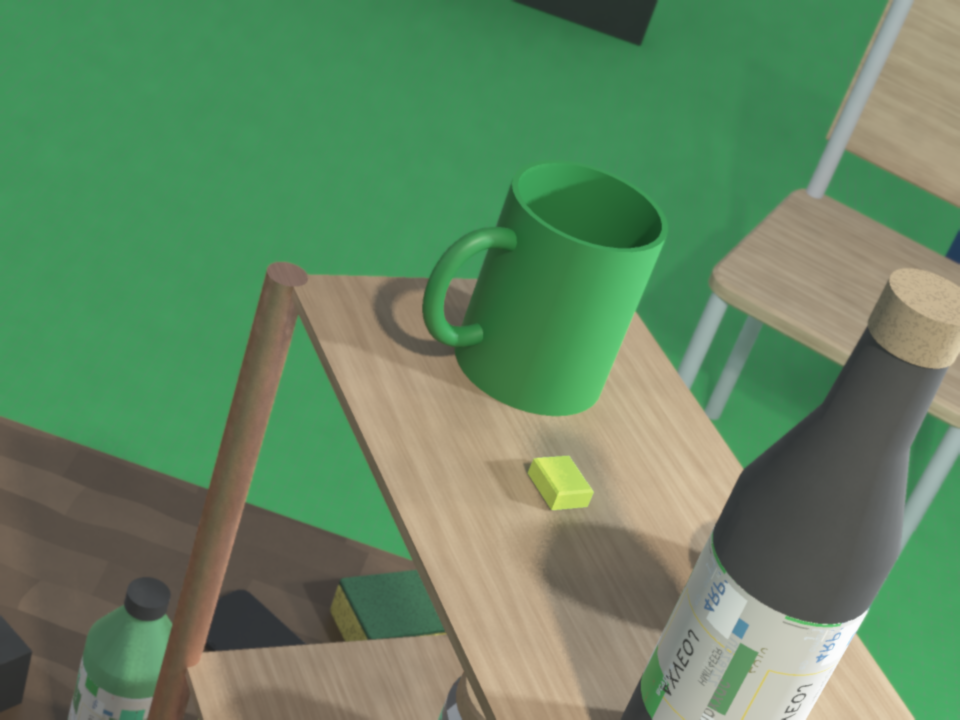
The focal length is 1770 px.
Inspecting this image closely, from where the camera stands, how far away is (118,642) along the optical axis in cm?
122.1

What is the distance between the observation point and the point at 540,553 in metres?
0.77

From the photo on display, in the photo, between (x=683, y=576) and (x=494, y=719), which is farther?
(x=683, y=576)

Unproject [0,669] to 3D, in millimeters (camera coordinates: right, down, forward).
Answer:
(-348, 224, 1286)

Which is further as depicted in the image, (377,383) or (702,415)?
(702,415)

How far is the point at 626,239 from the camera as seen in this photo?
2.830 feet

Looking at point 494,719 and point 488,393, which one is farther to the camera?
point 488,393

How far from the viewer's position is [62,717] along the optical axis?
133.4 cm

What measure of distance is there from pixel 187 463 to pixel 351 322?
1.76 meters

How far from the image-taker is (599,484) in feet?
2.69

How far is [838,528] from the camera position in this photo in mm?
580

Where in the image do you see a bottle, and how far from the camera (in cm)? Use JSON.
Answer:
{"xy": [124, 656], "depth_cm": 122.0}

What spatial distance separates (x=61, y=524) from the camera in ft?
4.91

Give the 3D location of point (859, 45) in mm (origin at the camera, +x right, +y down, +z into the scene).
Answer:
(1006, -834, 4701)

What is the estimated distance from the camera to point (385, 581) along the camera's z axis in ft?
4.92

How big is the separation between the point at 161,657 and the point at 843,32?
3.87m

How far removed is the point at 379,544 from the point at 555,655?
6.088 ft

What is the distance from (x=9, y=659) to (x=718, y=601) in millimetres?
810
